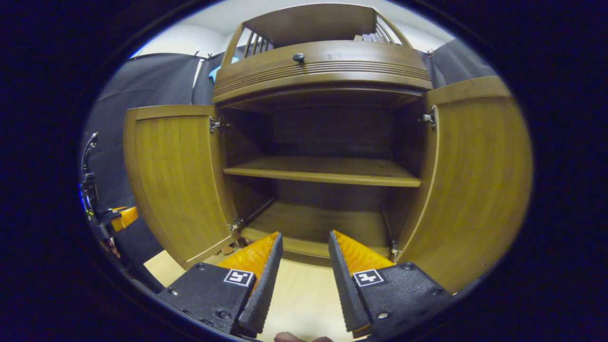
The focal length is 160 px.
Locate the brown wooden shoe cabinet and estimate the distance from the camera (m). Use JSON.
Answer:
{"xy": [323, 76], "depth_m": 0.245}

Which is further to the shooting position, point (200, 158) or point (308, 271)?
point (308, 271)

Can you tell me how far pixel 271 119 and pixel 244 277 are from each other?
641mm

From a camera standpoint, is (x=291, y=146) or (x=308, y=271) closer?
(x=308, y=271)

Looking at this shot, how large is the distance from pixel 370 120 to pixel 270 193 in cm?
57.0

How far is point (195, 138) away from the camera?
31.0 cm

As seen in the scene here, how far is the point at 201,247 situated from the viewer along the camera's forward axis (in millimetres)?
342

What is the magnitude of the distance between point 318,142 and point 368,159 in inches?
8.23

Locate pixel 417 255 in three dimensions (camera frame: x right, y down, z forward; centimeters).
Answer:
(24.9, 20.3, 22.2)

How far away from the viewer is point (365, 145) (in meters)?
0.53

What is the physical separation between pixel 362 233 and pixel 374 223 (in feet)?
0.30

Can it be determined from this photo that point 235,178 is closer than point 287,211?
Yes

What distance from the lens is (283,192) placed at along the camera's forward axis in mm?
758

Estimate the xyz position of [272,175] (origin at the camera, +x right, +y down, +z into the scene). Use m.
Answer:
(-0.074, 0.003, 0.349)

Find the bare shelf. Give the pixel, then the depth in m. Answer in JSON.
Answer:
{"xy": [323, 171], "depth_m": 0.361}

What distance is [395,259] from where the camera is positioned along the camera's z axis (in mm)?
305

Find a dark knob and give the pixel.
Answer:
[299,57]

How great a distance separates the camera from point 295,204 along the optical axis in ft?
2.43

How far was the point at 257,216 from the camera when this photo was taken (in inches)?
24.56

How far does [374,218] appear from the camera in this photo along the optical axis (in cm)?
58.7
